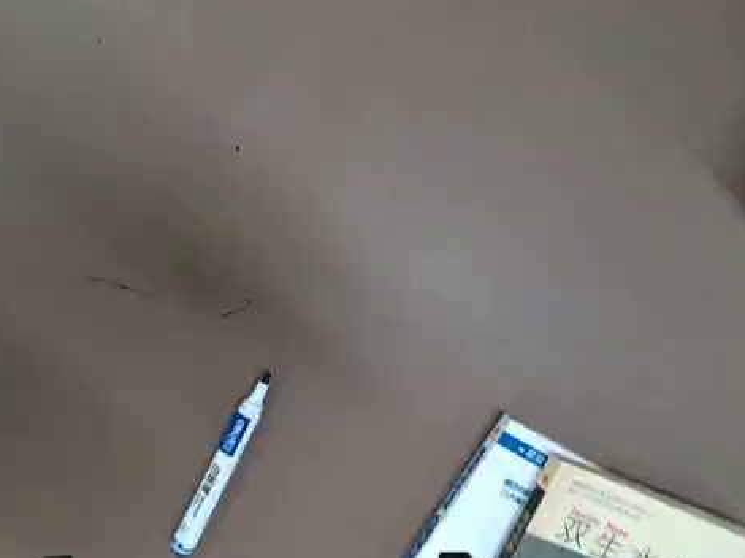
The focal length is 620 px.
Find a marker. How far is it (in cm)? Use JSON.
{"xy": [243, 422], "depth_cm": 38.5}
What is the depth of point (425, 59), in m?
0.354
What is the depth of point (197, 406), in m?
0.396
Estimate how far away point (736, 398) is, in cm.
37.4
